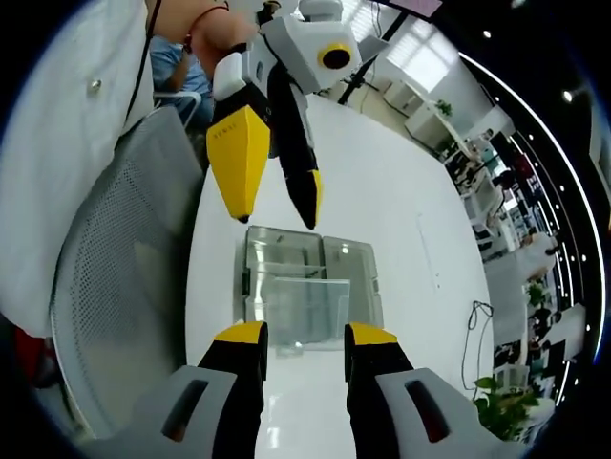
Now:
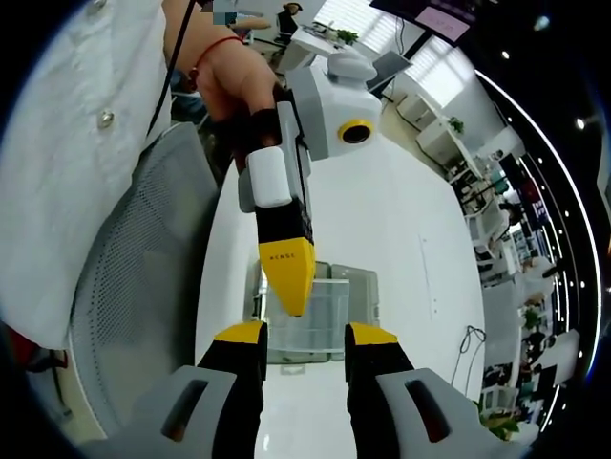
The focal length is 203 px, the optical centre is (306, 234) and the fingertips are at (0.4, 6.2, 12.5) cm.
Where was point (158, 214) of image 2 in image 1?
[144, 199]
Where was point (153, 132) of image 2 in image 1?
[135, 110]
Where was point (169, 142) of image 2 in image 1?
[152, 123]
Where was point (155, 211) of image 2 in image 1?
[141, 196]
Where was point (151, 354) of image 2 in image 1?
[141, 350]
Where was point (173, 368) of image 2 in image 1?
[171, 368]
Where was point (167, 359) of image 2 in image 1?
[158, 355]
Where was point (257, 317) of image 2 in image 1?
[247, 296]
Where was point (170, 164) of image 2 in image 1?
[154, 147]
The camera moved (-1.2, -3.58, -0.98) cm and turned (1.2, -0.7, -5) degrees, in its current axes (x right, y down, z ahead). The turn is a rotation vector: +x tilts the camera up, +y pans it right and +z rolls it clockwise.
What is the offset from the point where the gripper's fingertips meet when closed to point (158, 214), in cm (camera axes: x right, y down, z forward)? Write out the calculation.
Same point in image 1: (144, 199)
Lens distortion: too large to triangulate
Depth ≈ 20.0 cm
Right of the camera ≈ -18.2 cm
Down from the camera ≈ -2.4 cm
Offset = (right, down, depth) - fingertips = (-18.2, -2.4, 20.0) - (0.4, 6.2, 12.5) = (-18.6, -8.6, 7.5) cm
Would closing now pinch that exact spot? no
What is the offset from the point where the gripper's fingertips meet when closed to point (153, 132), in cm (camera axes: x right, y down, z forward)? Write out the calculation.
Same point in image 1: (135, 110)
Lens distortion: too large to triangulate
Depth ≈ 15.2 cm
Right of the camera ≈ -16.6 cm
Down from the camera ≈ -11.1 cm
Offset = (right, down, depth) - fingertips = (-16.6, -11.1, 15.2) - (0.4, 6.2, 12.5) = (-17.0, -17.3, 2.7) cm
Would closing now pinch that exact spot? no
